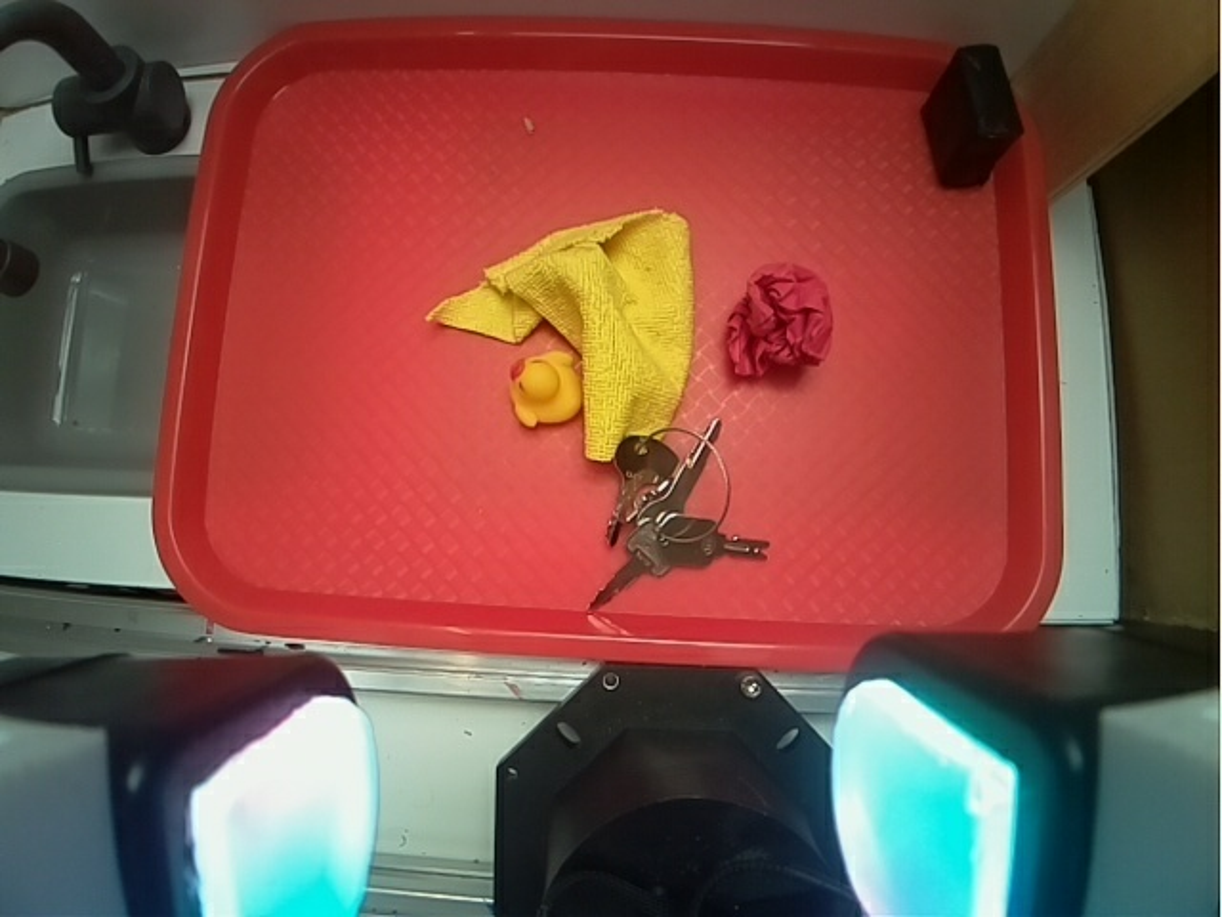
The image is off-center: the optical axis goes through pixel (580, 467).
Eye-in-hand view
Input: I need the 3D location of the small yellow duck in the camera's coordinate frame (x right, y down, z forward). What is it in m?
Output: (-0.014, -0.034, 0.271)
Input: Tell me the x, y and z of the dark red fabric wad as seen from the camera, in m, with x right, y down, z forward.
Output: (0.083, -0.063, 0.265)
